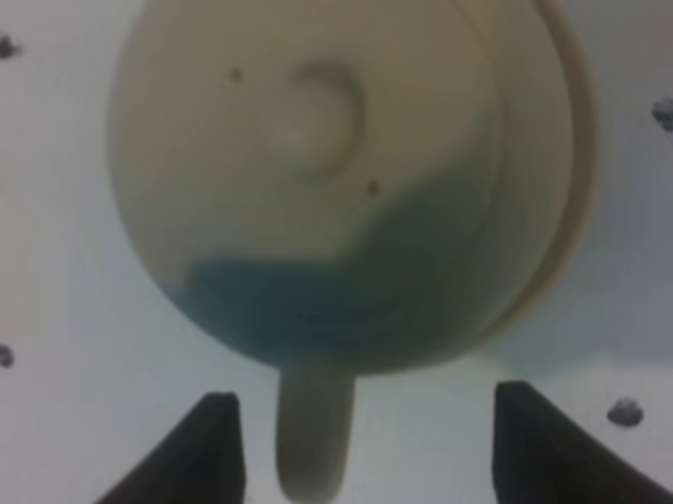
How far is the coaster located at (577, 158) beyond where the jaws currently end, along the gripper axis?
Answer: around 1.8 in
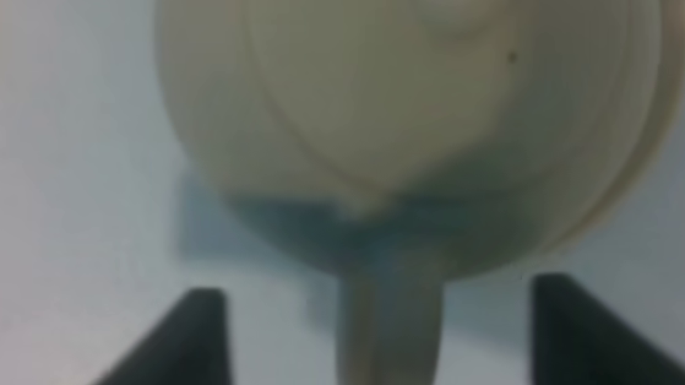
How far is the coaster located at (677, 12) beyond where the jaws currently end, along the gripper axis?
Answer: around 2.6 in
